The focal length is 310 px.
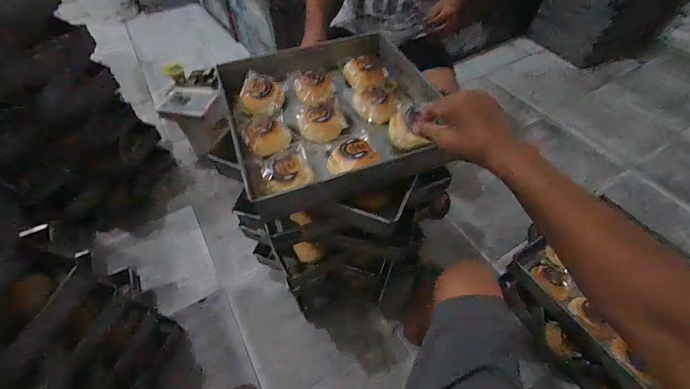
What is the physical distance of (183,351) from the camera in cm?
87.9

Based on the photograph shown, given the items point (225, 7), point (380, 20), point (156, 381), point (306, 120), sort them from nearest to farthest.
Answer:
1. point (306, 120)
2. point (156, 381)
3. point (380, 20)
4. point (225, 7)

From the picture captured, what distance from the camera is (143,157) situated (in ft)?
4.044

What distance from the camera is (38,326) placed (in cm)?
58.7

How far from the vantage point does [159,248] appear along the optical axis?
1177mm

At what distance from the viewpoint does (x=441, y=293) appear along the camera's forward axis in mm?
516

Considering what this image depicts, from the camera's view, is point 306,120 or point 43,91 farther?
point 43,91

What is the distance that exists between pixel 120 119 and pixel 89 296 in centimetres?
70.4

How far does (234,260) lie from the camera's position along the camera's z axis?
42.05 inches

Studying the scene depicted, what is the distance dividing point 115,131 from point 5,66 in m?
0.323

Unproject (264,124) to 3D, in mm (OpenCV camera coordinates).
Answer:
(-156, -134, 599)

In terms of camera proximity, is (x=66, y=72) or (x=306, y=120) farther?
(x=66, y=72)

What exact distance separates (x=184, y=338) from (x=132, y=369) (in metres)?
0.154

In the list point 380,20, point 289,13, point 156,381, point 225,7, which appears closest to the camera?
point 156,381

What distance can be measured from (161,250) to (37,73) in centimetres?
66.0

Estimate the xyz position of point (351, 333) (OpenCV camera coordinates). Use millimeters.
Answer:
(19, 403, 900)

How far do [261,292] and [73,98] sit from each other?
88.1 centimetres

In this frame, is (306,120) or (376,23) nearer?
(306,120)

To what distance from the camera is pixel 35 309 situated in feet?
1.949

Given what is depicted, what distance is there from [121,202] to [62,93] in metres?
0.398

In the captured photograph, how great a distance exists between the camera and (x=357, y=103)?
672 mm

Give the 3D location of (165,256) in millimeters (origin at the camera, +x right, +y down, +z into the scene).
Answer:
(-666, 231, 1155)

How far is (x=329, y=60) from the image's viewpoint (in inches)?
30.23
